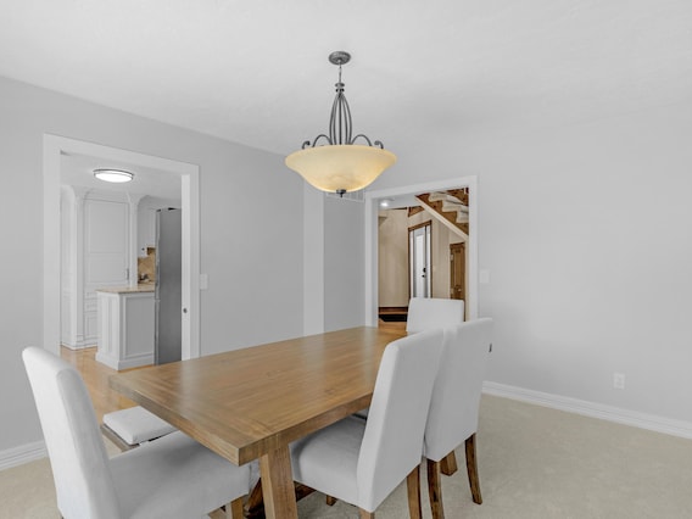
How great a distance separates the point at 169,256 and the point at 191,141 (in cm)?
123

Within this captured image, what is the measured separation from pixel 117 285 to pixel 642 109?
6.46 meters

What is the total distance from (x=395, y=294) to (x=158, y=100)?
21.6ft

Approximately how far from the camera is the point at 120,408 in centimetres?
315

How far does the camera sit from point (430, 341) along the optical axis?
1416 mm

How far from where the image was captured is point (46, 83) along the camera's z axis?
2.43 m

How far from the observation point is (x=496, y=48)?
205cm

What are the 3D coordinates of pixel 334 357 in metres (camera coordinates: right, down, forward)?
(-0.06, 0.51, 2.03)

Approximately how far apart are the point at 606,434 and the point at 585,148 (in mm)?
2102

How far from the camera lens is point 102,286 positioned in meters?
5.62

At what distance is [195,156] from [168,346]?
1891mm

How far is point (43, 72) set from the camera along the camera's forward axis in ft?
7.54

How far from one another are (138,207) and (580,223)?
19.5 feet

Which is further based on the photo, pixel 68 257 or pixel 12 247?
pixel 68 257

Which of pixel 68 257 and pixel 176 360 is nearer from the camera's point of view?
pixel 176 360

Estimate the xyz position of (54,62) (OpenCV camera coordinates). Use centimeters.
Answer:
(-163, -110, 219)

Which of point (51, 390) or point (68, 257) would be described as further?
point (68, 257)

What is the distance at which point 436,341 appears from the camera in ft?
4.80

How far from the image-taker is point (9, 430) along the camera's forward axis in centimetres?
235

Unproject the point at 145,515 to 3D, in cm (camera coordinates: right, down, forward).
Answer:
(-59, 76, 116)

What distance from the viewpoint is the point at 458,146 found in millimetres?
3680

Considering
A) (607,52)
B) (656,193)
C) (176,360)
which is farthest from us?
(176,360)

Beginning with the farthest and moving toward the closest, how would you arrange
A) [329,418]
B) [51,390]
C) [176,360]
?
[176,360] > [329,418] > [51,390]
